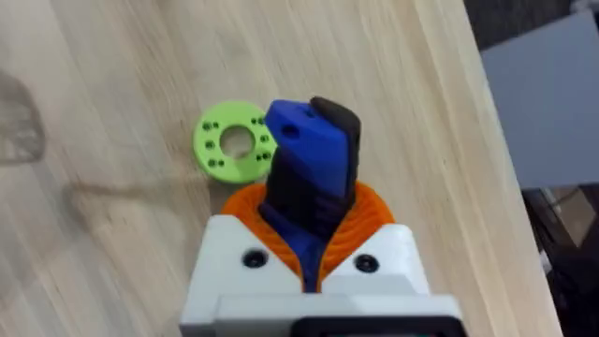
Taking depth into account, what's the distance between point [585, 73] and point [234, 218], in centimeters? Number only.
156.1
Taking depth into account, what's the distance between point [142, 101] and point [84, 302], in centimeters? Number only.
20.4
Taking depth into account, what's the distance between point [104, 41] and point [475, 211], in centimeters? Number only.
52.5
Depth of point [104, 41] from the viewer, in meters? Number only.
0.336
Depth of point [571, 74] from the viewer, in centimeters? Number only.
127.8
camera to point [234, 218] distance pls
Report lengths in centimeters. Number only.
15.5
